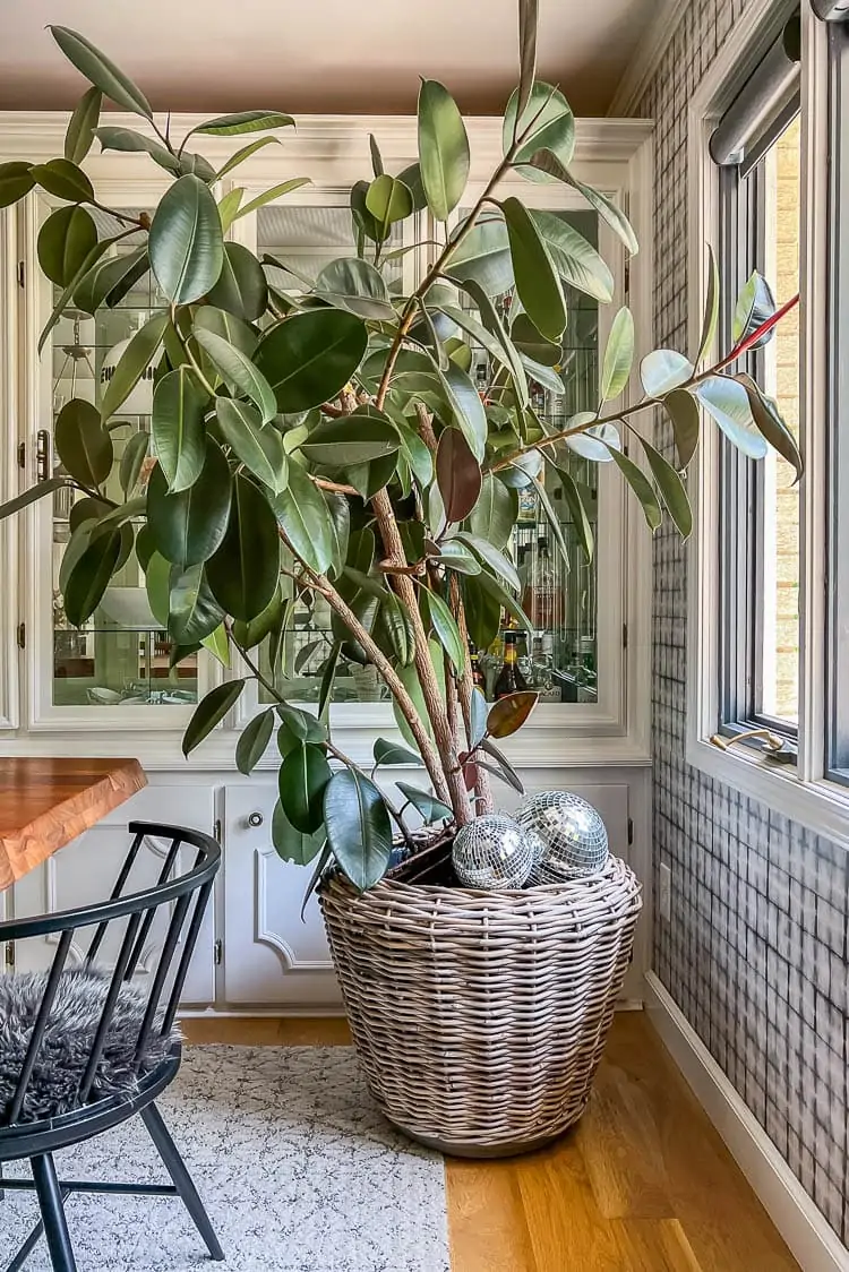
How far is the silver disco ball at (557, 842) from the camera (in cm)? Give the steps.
Edge pixels: (518, 824), (604, 824)
True size ≈ 16.1 cm
Size in pixels = 604 − 518 = 86 px
Focal length ≈ 940 px
Depth = focal length × true size ÷ size in pixels = 940 × 16.1 ÷ 86 = 176.0 cm
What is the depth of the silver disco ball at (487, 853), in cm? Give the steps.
Edge pixels: (451, 853), (533, 853)
True size ≈ 14.5 cm
Size in pixels = 533 − 451 = 82 px
Depth = focal length × true size ÷ size in pixels = 940 × 14.5 ÷ 82 = 166.2 cm
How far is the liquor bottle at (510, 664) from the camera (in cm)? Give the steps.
Edge pixels: (505, 630), (512, 693)
True size ≈ 16.4 cm
Size in pixels = √((512 − 505)² + (693 − 630)²) = 63 px
Depth = focal length × true size ÷ size in pixels = 940 × 16.4 ÷ 63 = 244.7 cm
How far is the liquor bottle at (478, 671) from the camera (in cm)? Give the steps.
Edge pixels: (473, 643), (480, 690)
True size ≈ 12.5 cm
Size in pixels = √((480 − 473)² + (690 − 643)²) = 48 px
Depth = focal length × true size ÷ size in pixels = 940 × 12.5 ÷ 48 = 244.8 cm
